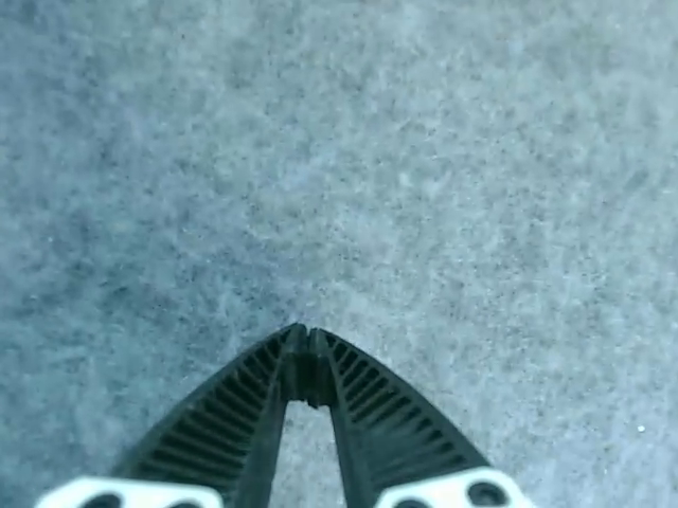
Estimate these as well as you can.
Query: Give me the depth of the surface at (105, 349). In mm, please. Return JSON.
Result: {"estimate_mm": 130}
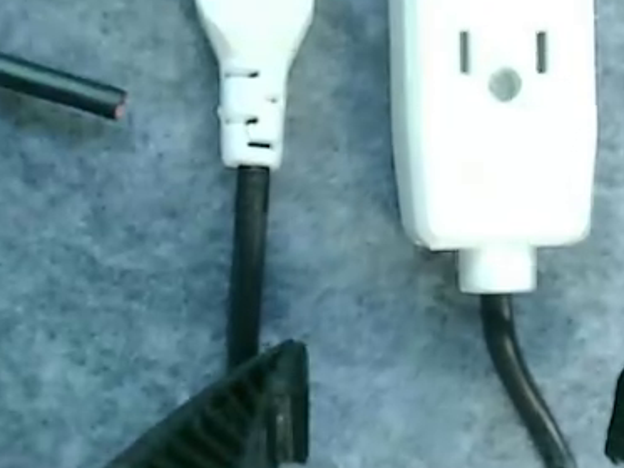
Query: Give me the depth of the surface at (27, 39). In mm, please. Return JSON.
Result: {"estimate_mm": 126}
